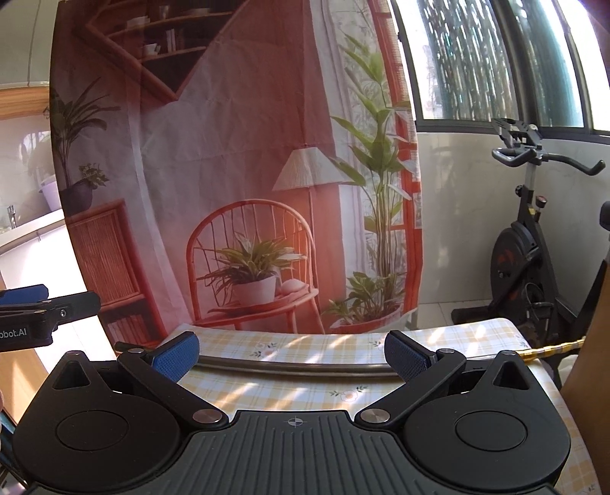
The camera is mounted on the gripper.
Q1. How far is the spot at [488, 303] from where the picture was taken in cm? Tell me briefly.
A1. 137.4 centimetres, roughly.

Q2. Can you tell how far the spot at [262, 59] is from the camera in cm? Tell me briefly.
A2. Approximately 67.5 centimetres.

Q3. Looking at this photo, is the spot at [153, 305] or the spot at [53, 273] farther from where the picture was taken? Answer in a sentence.
A3. That would be the spot at [53, 273].

Q4. How far is the spot at [370, 295] beyond the spot at [215, 68] as seen from the camera in cm? Tell me briefly.
A4. About 42.7 centimetres further away.

Q5. How far off is the spot at [392, 407] from whoever took this picture in cm? Tell me briefly.
A5. Somewhere near 6.0 centimetres.

